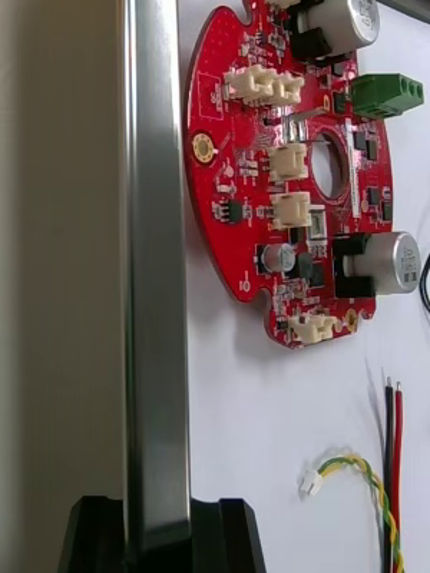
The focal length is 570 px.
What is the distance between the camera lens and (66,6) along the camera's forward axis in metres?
0.125

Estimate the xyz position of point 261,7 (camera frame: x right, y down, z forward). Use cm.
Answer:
(1.3, -7.6, 15.0)

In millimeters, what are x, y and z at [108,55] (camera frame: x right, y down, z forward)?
(-26, -56, 132)

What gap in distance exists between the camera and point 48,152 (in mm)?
122

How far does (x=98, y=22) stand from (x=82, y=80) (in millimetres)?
16

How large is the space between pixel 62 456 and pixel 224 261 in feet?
0.189

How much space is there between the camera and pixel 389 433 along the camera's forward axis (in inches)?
8.25

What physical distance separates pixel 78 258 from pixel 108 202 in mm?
16

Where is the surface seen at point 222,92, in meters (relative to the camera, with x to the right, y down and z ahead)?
(0.002, -0.048, 0.138)

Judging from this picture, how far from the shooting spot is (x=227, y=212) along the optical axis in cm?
13.9

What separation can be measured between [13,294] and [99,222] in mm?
26

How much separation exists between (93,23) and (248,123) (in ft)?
0.150

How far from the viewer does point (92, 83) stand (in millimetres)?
129

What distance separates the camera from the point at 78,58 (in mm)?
127

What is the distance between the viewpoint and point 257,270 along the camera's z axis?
0.476 feet

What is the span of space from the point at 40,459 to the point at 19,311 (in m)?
0.032

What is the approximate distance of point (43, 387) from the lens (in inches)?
4.75

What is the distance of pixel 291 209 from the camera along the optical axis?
0.146 meters
